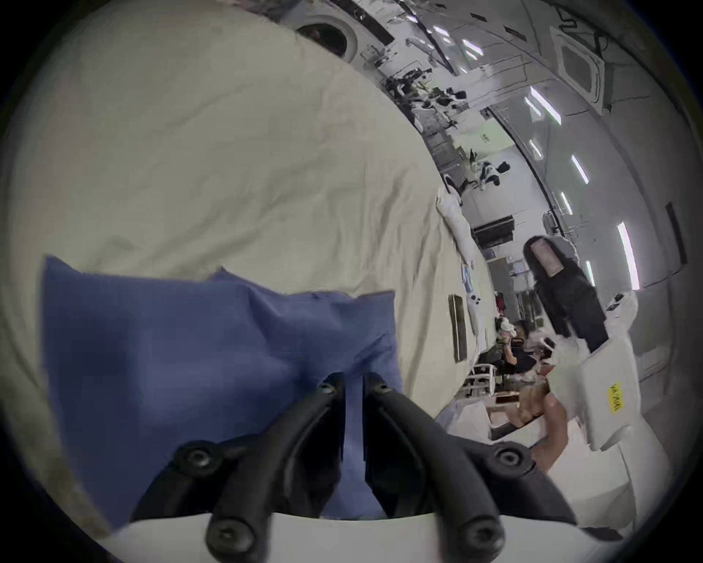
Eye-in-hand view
depth reading for pixel [227, 308] ... 11 centimeters
depth reading for pixel [471, 278] ... 65 centimeters
depth reading for pixel [336, 250] ... 21 centimeters
depth reading for pixel [415, 243] ... 35 centimeters
depth reading for pixel [446, 136] ... 362 centimeters
depth reading for pixel [321, 118] ... 24 centimeters
depth reading for pixel [429, 282] ... 36 centimeters
